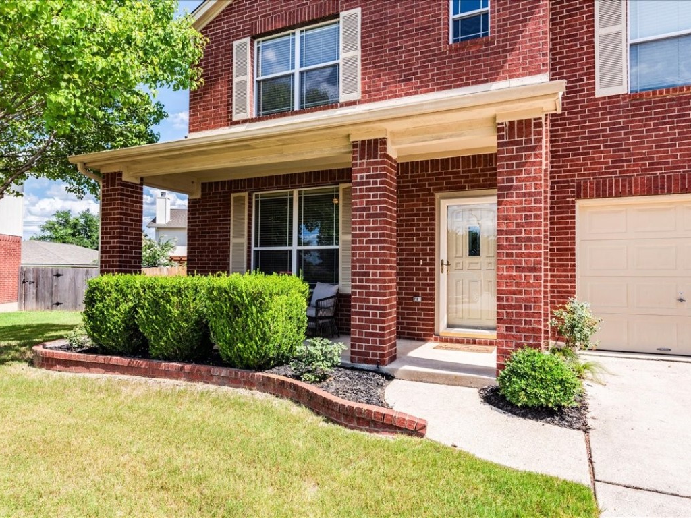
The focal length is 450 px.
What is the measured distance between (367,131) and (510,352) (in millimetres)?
3103

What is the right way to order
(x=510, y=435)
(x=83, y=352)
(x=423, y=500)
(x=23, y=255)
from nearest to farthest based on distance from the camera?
(x=423, y=500) → (x=510, y=435) → (x=83, y=352) → (x=23, y=255)

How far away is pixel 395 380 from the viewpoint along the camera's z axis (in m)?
5.25

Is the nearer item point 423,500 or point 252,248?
point 423,500

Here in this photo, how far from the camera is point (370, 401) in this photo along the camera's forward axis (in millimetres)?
4348

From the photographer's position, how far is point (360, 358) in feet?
18.3

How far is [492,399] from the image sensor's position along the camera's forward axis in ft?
14.9

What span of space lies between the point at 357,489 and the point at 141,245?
21.2 ft

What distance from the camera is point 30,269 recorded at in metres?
18.0

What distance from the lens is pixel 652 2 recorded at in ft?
20.4

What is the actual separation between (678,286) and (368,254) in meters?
4.34

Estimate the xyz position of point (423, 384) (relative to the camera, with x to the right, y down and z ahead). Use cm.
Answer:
(90, 144, 514)

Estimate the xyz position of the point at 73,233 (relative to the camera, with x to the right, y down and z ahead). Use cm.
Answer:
(-3154, -301, 5253)

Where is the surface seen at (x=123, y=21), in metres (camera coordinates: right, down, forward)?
(-3.63, -3.89, 7.39)

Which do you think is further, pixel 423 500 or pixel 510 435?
pixel 510 435

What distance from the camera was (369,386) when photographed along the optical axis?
484 centimetres

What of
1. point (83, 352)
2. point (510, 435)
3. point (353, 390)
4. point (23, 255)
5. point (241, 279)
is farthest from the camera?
point (23, 255)

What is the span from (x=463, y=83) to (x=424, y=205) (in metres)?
1.95

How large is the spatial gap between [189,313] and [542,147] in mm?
4603

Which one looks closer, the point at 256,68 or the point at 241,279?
the point at 241,279

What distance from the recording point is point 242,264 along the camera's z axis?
9.02m

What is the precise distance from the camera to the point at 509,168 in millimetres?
4937

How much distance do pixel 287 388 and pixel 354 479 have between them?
182 centimetres
